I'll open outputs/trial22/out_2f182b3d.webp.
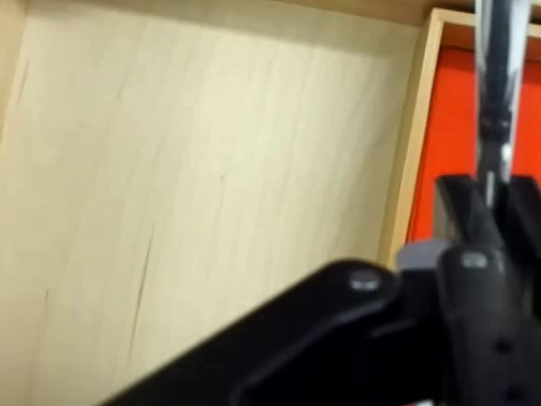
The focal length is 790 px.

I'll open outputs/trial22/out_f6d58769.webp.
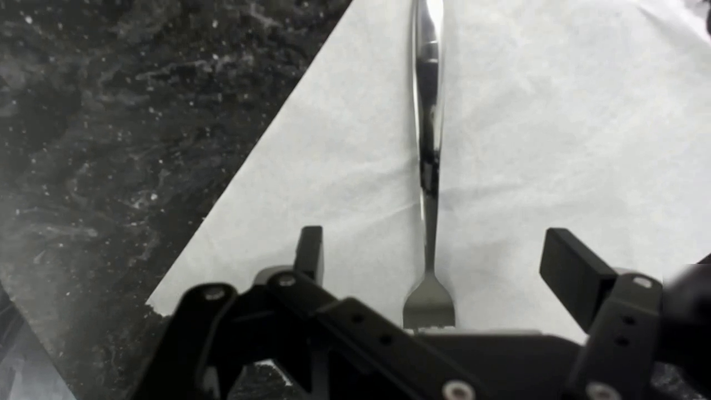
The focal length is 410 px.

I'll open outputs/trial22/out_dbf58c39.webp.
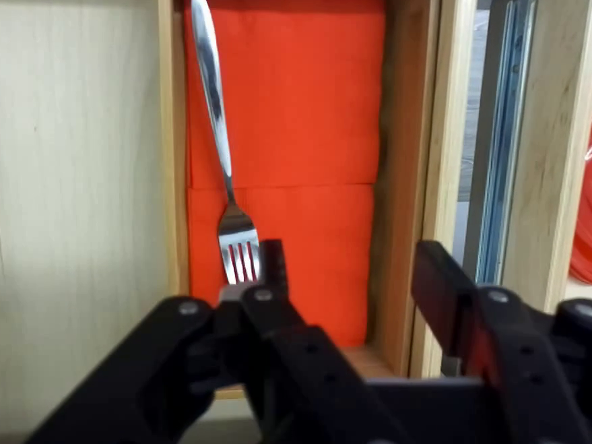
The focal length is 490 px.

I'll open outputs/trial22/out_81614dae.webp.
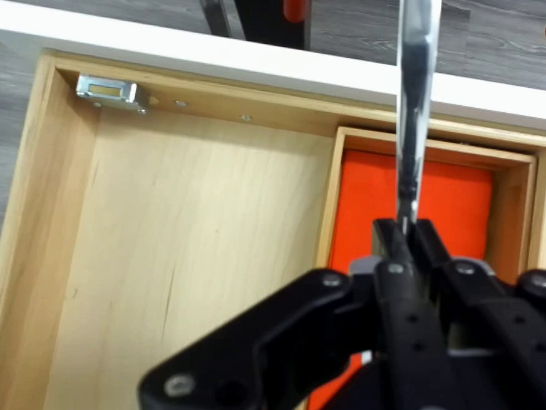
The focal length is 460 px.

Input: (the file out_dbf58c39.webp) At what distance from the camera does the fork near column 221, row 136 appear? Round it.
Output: Roughly 12 inches.
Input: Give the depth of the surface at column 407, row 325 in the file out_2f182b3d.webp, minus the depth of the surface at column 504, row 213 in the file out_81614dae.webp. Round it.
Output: -9 inches.
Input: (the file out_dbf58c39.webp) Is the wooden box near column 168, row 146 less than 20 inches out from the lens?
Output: Yes.
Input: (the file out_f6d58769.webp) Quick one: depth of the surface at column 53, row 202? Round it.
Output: Roughly 7 inches.
